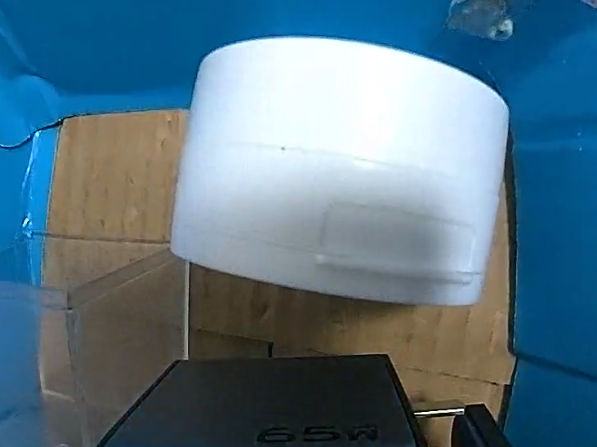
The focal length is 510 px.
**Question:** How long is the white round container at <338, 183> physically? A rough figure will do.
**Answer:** Around 5 centimeters long.

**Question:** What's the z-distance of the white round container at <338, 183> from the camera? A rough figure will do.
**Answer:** Around 7 centimeters.

